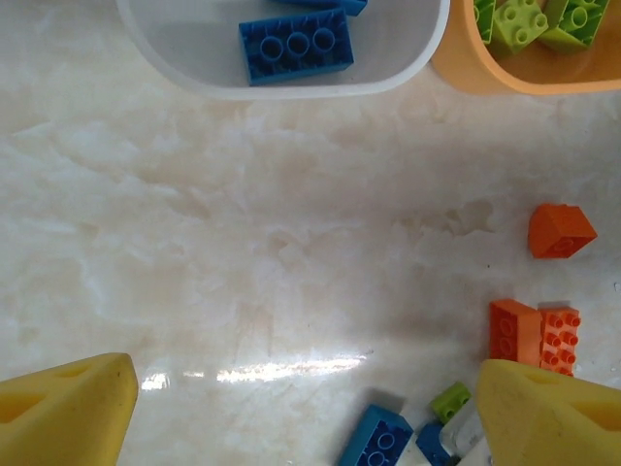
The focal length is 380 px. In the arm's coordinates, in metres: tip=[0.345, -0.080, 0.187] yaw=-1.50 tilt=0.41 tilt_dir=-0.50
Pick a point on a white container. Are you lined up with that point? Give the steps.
White container: pixel (188, 38)
Going straight down, the gripper lands at: (249, 257)
Offset right in the picture ≈ -0.036 m
Offset up in the picture ≈ 0.138 m
Picture right, in the arm's axes = (cos(yaw), sin(yaw)) = (cos(-1.50), sin(-1.50)) = (0.071, -0.997)
Picture up, in the arm's axes = (-sin(yaw), cos(yaw)) = (0.997, 0.071)
Move = offset right × picture right + offset up × picture up = -0.036 × (0.071, -0.997) + 0.138 × (0.997, 0.071) = (0.135, 0.046) m
Goal = tip + move = (0.345, -0.080) + (0.135, 0.046) = (0.480, -0.034) m
Length of the move = √(0.135² + 0.046²) = 0.143 m
Lined up (within 0.02 m)? 0.143 ≥ 0.02, so no
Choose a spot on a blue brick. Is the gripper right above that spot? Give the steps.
Blue brick: pixel (287, 48)
Going straight down, the gripper lands at: (249, 257)
Offset right in the picture ≈ 0.021 m
Offset up in the picture ≈ 0.129 m
Picture right, in the arm's axes = (cos(yaw), sin(yaw)) = (cos(-1.50), sin(-1.50)) = (0.071, -0.997)
Picture up, in the arm's axes = (-sin(yaw), cos(yaw)) = (0.997, 0.071)
Move = offset right × picture right + offset up × picture up = 0.021 × (0.071, -0.997) + 0.129 × (0.997, 0.071) = (0.130, -0.012) m
Goal = tip + move = (0.345, -0.080) + (0.130, -0.012) = (0.475, -0.092) m
Length of the move = √(0.130² + (-0.012)²) = 0.131 m
Lined up (within 0.02 m)? 0.131 ≥ 0.02, so no
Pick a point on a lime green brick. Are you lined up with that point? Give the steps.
Lime green brick: pixel (449, 402)
Going straight down, the gripper lands at: (249, 257)
Offset right in the picture ≈ 0.153 m
Offset up in the picture ≈ -0.119 m
Picture right, in the arm's axes = (cos(yaw), sin(yaw)) = (cos(-1.50), sin(-1.50)) = (0.071, -0.997)
Picture up, in the arm's axes = (-sin(yaw), cos(yaw)) = (0.997, 0.071)
Move = offset right × picture right + offset up × picture up = 0.153 × (0.071, -0.997) + (-0.119) × (0.997, 0.071) = (-0.108, -0.161) m
Goal = tip + move = (0.345, -0.080) + (-0.108, -0.161) = (0.237, -0.241) m
Length of the move = √((-0.108)² + (-0.161)²) = 0.194 m
Lined up (within 0.02 m)? 0.194 ≥ 0.02, so no
